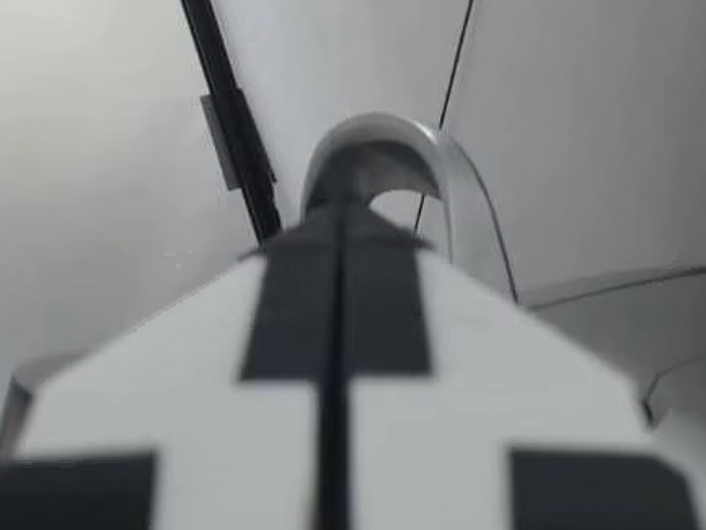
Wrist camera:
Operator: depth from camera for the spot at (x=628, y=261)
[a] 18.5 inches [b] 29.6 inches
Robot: a
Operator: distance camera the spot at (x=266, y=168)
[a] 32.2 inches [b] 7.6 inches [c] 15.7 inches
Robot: a
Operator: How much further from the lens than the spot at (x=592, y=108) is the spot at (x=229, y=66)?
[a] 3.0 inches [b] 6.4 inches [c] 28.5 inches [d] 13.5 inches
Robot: d
